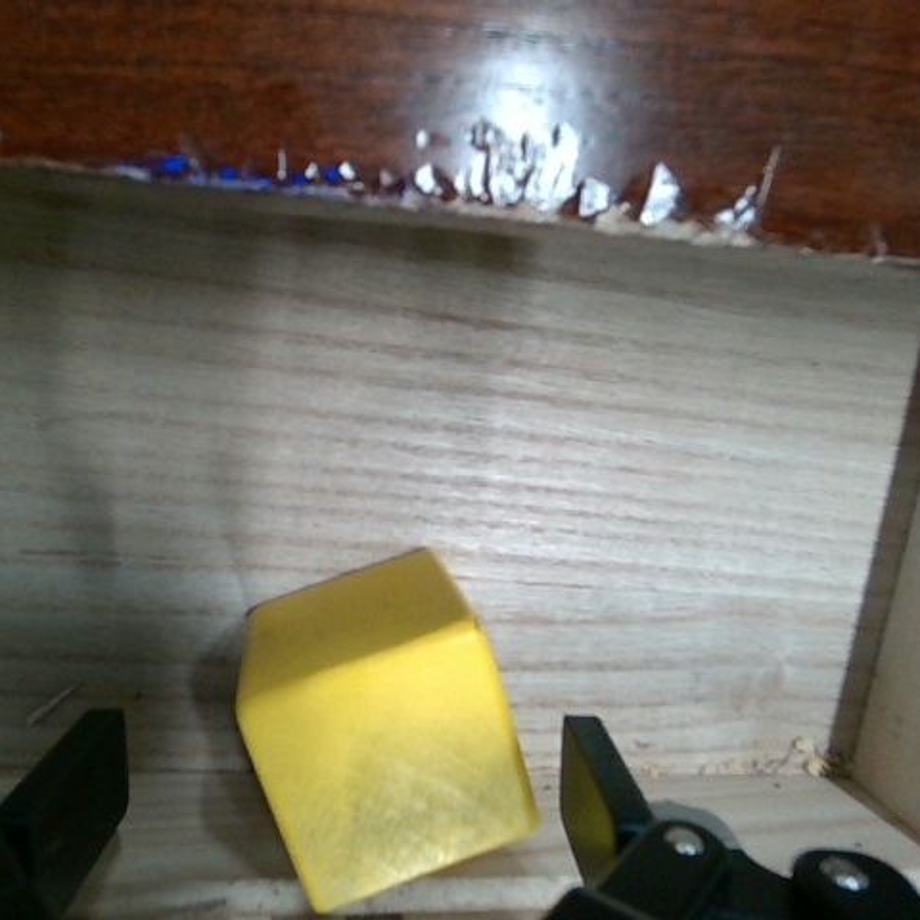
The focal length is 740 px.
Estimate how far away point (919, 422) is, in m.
0.200
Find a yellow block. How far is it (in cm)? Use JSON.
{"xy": [376, 719], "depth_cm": 14.0}
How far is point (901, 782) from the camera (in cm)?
20.1
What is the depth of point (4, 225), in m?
0.158
